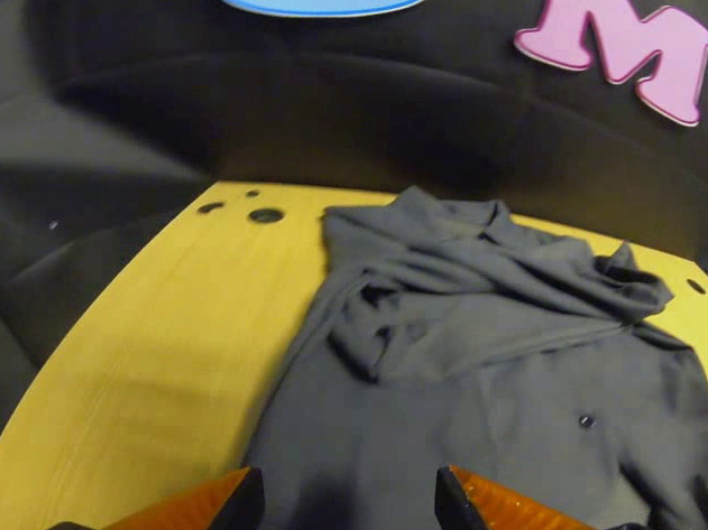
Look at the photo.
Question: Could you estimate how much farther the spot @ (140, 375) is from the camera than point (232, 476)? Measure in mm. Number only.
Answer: 128

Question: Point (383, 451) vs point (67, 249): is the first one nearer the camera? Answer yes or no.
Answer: Yes

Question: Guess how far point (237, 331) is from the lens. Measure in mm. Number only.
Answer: 299

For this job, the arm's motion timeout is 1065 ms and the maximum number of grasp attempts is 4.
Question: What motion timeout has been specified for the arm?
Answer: The specified motion timeout is 1065 ms.

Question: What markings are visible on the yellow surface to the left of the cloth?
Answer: There are dark, rounded spots near its far edge.

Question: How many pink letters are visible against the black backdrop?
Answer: One pink letter is visible.

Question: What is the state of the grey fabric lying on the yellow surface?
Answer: Crumpled and loosely bunched

